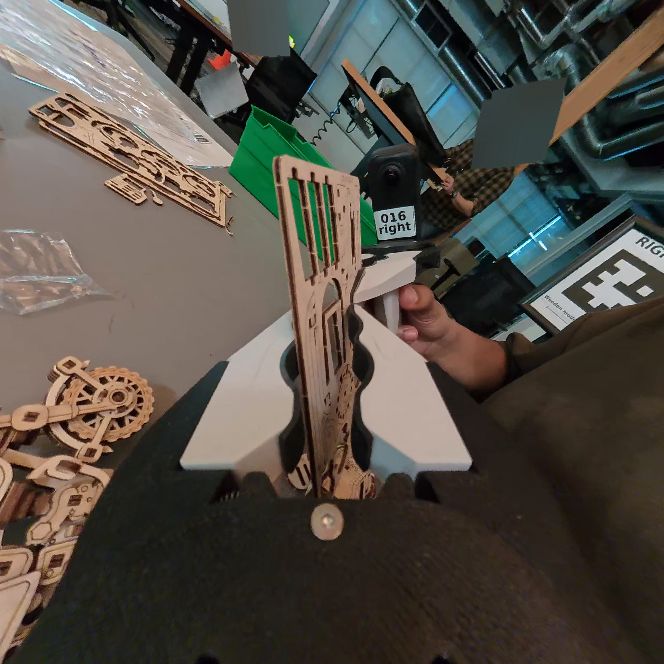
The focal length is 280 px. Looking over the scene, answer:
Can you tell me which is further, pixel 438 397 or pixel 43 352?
pixel 43 352

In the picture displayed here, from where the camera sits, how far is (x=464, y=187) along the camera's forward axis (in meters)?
2.053

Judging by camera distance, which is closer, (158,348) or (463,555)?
(463,555)

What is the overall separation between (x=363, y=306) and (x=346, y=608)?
19.5cm

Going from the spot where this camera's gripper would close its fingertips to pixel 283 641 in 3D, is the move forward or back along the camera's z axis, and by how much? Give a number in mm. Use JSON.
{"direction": "back", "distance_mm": 115}

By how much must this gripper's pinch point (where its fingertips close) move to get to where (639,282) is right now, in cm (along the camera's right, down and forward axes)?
(70.1, -9.9, 48.3)

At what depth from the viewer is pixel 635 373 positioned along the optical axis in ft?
0.734

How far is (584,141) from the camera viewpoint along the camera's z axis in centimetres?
298.9

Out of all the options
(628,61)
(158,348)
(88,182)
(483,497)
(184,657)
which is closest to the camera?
(184,657)

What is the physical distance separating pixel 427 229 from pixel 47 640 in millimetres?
2626

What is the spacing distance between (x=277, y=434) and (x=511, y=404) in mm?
291

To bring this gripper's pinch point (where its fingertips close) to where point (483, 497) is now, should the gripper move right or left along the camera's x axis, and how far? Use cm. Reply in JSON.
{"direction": "right", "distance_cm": 3.1}

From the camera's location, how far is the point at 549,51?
121.34 inches

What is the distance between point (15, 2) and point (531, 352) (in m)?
0.766

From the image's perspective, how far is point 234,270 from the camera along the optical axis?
306mm

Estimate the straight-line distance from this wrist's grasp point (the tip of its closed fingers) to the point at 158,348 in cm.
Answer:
12.6

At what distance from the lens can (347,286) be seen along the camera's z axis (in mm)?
147

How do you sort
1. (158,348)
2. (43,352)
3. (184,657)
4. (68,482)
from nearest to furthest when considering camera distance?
(184,657)
(68,482)
(43,352)
(158,348)

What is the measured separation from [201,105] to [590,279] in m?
3.622

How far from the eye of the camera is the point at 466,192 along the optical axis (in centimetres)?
207.3

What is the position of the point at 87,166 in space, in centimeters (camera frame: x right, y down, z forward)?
(-22.0, -14.9, 25.0)

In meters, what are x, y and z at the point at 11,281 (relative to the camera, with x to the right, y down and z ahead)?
(-0.177, -0.028, 0.154)

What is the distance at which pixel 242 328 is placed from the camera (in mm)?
257

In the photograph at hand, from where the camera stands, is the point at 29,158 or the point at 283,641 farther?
the point at 29,158

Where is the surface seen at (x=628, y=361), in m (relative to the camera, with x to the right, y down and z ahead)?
(0.250, 0.025, 0.235)

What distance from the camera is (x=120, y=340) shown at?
0.175 meters

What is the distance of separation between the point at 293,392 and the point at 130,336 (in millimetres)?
156
